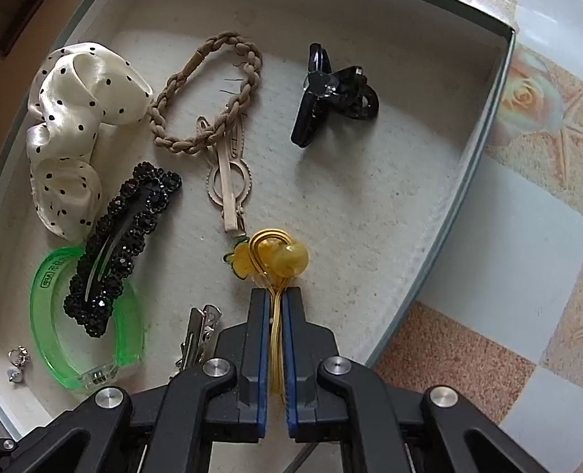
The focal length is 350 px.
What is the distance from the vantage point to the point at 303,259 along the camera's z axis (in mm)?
124

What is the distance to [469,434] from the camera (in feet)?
0.186

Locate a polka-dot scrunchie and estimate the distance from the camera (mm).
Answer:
[72,121], 108 mm

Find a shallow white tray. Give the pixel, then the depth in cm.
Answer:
(393, 204), 12.5 cm

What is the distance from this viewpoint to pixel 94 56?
0.113 m

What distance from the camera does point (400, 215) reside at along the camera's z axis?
0.408 feet

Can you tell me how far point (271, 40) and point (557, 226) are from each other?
14.9 centimetres

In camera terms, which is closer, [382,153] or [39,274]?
[382,153]

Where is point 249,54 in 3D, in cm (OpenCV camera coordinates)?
(-1.7, -7.9, 13.4)

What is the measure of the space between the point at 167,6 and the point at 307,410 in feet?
0.668

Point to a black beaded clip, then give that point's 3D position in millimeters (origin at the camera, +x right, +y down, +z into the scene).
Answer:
[123,245], at (-70, 4, 132)

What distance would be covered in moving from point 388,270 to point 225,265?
0.064m

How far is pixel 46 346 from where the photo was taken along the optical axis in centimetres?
14.9

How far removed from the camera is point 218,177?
5.53 inches

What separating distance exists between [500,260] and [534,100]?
0.073 m

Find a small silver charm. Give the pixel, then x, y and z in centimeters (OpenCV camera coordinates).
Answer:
(17, 363), at (-18.4, 9.2, 16.9)

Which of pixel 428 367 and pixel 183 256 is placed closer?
pixel 428 367

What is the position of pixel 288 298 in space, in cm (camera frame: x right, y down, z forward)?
(-0.1, 2.1, 11.8)

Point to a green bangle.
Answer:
[47, 295]

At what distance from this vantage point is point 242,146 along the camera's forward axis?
0.138m

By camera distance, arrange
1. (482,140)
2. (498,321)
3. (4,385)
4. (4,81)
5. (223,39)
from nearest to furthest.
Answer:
(482,140)
(498,321)
(223,39)
(4,385)
(4,81)

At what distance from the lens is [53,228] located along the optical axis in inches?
6.12

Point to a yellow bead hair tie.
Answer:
(278, 259)
